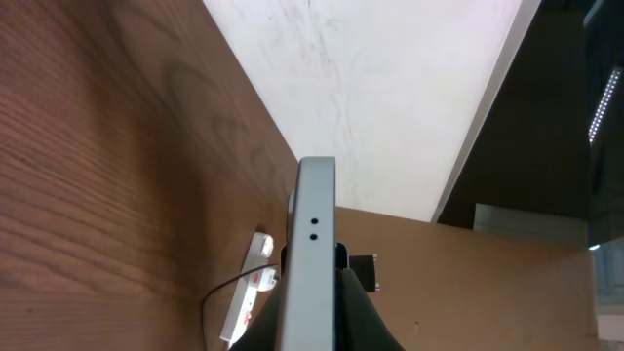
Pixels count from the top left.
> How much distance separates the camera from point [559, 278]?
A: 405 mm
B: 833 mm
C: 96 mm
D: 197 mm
B
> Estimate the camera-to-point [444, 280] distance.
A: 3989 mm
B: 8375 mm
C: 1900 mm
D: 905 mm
D
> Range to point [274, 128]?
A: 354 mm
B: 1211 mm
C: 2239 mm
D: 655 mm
D
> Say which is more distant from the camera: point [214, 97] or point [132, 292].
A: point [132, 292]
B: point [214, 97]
B
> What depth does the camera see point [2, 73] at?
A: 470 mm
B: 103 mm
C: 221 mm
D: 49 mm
C
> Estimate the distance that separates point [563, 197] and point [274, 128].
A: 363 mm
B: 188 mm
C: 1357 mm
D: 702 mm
D
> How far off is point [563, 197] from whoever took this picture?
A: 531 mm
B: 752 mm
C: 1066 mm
B
